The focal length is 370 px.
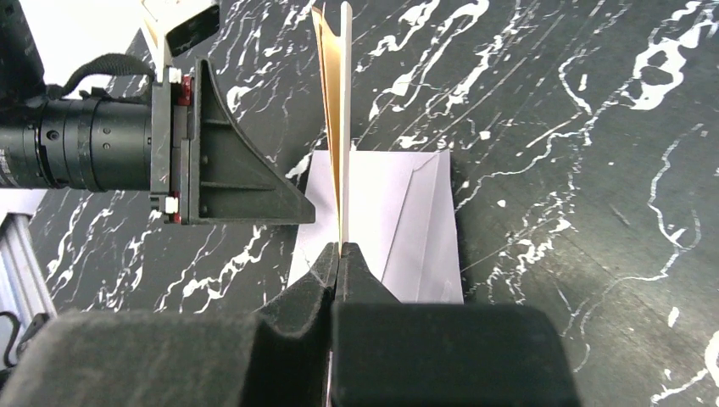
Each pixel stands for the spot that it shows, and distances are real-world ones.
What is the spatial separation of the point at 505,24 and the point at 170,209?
25.4 cm

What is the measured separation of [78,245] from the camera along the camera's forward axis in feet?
1.55

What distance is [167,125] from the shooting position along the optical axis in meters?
0.22

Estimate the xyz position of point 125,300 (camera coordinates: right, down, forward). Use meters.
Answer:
(-0.259, 0.103, 0.401)

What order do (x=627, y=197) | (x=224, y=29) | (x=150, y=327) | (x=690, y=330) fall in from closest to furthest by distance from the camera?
(x=150, y=327), (x=690, y=330), (x=627, y=197), (x=224, y=29)

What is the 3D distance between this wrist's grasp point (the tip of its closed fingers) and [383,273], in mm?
119

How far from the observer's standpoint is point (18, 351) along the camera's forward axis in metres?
0.48

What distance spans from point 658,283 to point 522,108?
0.413ft

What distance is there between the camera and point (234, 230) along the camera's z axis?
0.34 metres

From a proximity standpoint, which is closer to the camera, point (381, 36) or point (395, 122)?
point (395, 122)

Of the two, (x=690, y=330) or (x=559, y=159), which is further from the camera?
(x=559, y=159)

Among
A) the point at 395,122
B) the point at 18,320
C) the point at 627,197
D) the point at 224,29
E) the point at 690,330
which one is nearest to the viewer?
the point at 690,330

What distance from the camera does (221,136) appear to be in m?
0.23

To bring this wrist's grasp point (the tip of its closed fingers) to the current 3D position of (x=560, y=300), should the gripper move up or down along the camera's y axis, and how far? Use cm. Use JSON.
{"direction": "down", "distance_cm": 3.6}

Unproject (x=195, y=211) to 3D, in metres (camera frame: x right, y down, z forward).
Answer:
(-0.097, 0.003, 0.215)

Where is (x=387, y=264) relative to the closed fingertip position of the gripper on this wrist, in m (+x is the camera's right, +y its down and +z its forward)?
(0.028, 0.023, 0.112)

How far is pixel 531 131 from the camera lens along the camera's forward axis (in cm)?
23.5

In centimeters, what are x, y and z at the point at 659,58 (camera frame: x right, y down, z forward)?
(17.3, -8.6, 21.0)

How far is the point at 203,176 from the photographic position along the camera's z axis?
0.23 m

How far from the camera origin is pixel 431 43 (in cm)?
28.2

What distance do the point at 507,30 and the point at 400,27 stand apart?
0.09m

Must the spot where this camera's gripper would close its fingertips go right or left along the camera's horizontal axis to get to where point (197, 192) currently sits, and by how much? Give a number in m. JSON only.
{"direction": "left", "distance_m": 0.088}

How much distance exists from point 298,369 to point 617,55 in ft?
0.86

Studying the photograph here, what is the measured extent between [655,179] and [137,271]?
18.14 inches

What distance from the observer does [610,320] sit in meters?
0.20

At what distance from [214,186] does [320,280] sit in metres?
0.15

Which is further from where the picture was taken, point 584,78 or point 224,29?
point 224,29
